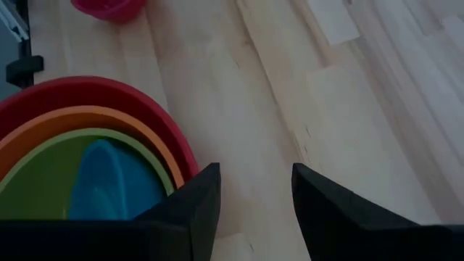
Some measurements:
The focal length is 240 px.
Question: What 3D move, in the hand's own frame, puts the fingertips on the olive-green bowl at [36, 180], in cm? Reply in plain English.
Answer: It needs 21.3 centimeters to the left, 7.5 centimeters down and 10.9 centimeters forward.

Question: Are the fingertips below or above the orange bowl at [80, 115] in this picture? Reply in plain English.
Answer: The fingertips appear below the orange bowl at [80, 115] in the picture.

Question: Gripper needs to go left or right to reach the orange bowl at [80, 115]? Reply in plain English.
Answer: Left for the orange bowl at [80, 115].

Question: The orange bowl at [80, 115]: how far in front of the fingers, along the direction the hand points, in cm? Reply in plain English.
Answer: Around 11.8 centimeters to go.

